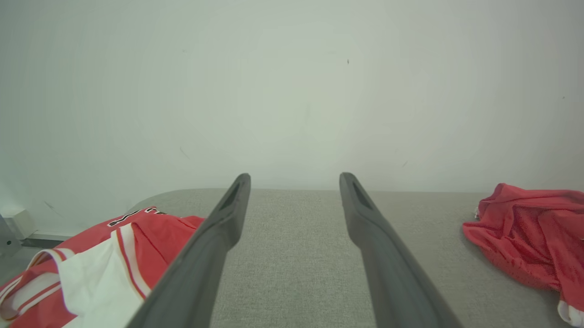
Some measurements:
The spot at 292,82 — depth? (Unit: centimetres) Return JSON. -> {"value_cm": 51.0}
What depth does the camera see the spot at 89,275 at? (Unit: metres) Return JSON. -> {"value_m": 0.188}
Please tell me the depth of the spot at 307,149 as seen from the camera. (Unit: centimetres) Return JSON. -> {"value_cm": 57.5}
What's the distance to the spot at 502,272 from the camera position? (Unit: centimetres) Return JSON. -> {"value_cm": 25.7}
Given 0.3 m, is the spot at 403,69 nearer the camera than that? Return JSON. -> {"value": false}
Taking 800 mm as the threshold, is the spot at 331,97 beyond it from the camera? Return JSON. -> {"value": false}
